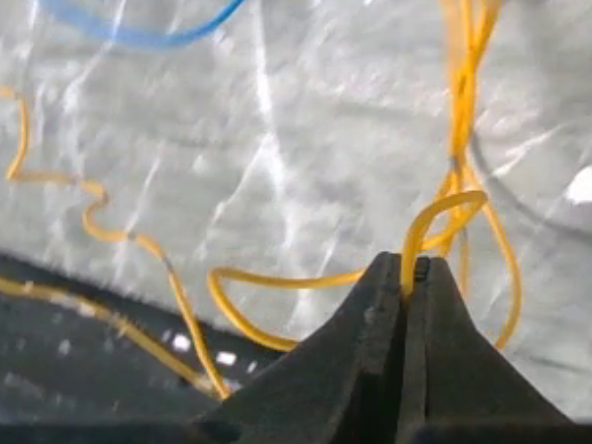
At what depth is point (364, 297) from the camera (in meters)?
0.116

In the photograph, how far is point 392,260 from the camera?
138 mm

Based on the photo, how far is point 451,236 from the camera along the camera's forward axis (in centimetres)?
21.6

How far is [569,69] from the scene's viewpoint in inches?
7.25

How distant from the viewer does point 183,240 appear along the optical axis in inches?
10.49

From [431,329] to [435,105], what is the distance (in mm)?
113

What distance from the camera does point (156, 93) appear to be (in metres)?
0.251

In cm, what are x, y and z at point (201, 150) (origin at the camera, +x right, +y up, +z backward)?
(-2.6, 2.1, -25.0)

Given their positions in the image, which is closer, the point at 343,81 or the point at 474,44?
the point at 474,44

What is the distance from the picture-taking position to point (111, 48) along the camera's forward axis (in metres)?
0.253

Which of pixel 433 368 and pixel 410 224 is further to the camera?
pixel 410 224

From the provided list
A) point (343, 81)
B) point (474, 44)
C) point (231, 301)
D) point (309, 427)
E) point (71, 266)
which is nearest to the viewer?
point (309, 427)

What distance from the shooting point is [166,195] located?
0.263 meters

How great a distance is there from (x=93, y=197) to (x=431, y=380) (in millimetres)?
209

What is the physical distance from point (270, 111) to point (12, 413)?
0.177 m

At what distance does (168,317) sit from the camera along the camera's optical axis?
0.928ft

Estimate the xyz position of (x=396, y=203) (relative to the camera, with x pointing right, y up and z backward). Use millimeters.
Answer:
(27, 5, -222)

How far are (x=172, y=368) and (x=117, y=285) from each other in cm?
3.2

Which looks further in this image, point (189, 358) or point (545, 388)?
point (189, 358)

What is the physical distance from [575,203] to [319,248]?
7.5 centimetres

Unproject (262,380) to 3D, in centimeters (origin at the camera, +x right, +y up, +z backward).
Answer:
(-0.3, -1.6, -9.3)

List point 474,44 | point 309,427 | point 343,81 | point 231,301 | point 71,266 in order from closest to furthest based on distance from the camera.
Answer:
point 309,427, point 474,44, point 343,81, point 231,301, point 71,266

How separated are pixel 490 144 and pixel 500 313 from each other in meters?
0.046
